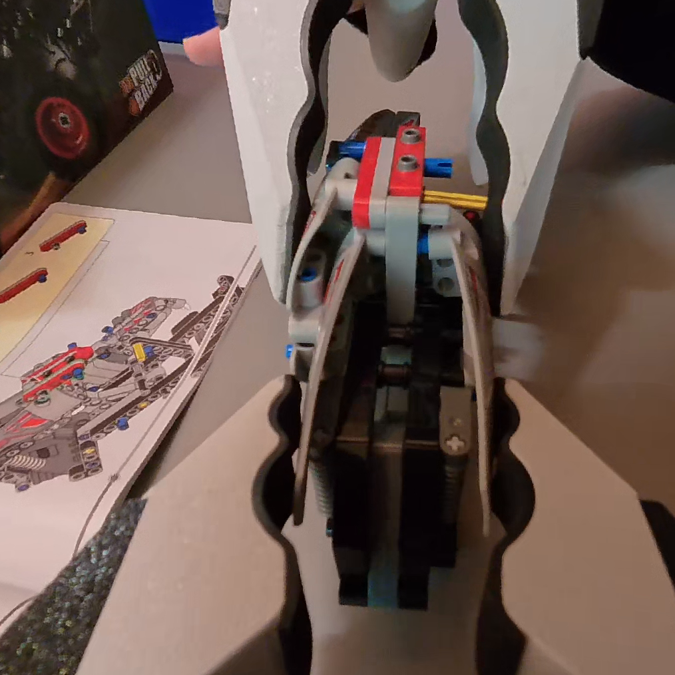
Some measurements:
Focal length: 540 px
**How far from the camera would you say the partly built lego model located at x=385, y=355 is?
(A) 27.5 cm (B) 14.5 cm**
B

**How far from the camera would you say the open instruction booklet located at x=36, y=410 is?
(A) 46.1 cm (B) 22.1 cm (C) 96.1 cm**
B

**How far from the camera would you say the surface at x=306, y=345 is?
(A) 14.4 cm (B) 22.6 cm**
A

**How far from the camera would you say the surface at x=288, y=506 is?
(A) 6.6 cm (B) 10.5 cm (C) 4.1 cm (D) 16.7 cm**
B

